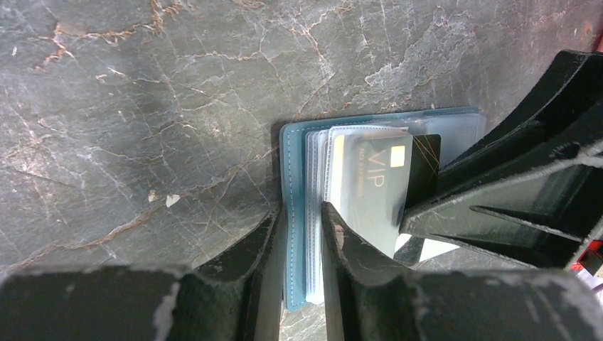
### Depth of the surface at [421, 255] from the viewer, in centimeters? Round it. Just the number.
21

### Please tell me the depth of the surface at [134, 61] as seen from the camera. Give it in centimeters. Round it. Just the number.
11

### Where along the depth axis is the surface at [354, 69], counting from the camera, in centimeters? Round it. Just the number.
16

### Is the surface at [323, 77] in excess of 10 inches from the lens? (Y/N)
N

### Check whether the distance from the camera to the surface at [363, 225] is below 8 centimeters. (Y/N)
N

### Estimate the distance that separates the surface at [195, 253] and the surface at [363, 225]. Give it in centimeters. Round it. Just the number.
9

